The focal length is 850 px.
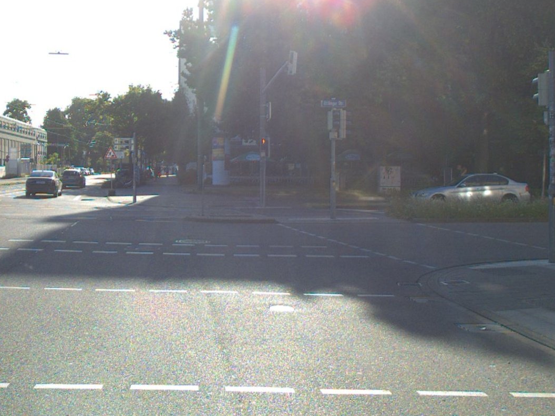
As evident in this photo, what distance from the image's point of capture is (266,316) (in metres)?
9.58

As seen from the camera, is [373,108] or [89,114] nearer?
[373,108]

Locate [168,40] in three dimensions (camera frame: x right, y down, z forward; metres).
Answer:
(-6.78, -9.98, 52.32)

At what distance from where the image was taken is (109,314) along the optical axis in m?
9.34

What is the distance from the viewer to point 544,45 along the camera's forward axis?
4199 centimetres

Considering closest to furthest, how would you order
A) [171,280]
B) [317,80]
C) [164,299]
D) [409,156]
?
[164,299] → [171,280] → [317,80] → [409,156]

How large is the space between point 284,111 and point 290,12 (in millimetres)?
8346

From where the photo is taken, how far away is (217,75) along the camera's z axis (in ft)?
152

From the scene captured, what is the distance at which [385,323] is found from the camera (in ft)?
30.8

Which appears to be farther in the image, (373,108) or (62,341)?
(373,108)

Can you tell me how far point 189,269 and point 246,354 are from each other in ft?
21.0

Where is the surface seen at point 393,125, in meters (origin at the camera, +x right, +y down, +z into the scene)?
(6.35, -4.32, 47.12)

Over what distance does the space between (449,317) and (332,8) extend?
117 feet

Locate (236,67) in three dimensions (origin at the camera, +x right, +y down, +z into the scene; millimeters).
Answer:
(-2354, -7735, 48785)

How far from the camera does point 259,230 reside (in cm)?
2187

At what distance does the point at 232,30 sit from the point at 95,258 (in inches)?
1688

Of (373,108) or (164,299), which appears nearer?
(164,299)

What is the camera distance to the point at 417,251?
17424 millimetres

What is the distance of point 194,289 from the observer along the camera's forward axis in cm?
1151

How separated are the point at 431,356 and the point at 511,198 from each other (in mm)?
20703

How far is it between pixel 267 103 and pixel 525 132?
42.0ft

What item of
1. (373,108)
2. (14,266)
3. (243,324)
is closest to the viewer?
(243,324)

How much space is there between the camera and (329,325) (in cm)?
915
